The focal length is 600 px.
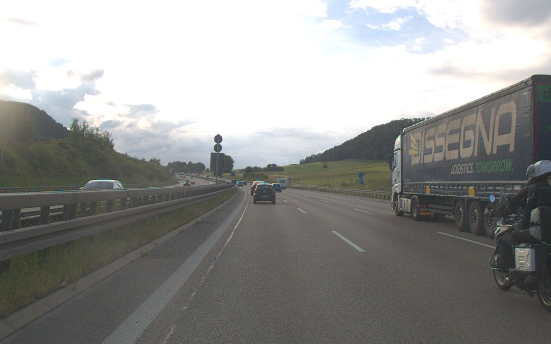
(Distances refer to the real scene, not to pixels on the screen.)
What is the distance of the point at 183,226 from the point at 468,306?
1316 centimetres

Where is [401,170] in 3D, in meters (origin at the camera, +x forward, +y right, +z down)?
(28.35, 6.01, -0.09)

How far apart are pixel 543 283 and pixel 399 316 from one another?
1763 mm

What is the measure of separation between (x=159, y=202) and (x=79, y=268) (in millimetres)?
11252

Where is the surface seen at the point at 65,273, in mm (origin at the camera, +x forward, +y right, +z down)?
(8644, -3034, 1406)

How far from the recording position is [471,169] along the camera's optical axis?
18.7 meters

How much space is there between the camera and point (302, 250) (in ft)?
45.9

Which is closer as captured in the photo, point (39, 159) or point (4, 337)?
point (4, 337)

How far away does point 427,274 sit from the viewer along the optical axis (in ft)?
33.7

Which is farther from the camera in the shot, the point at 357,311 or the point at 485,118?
the point at 485,118

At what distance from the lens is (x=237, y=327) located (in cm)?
639

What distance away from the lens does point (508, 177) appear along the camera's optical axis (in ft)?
52.1

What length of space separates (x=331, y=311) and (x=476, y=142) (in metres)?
12.5

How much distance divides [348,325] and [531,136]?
9.99 m

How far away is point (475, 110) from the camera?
18.4 m

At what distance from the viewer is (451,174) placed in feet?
68.3

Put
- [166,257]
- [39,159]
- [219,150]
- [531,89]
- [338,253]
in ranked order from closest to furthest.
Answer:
[166,257] → [338,253] → [531,89] → [219,150] → [39,159]

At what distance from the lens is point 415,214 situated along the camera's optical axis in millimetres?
25983

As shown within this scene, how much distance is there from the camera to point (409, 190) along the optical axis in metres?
26.5

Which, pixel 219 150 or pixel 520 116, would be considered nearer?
pixel 520 116

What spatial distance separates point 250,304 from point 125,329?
76.9 inches

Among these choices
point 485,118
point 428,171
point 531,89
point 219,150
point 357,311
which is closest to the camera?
point 357,311

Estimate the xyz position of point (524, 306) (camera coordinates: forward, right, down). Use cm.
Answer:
(762, 321, 165)
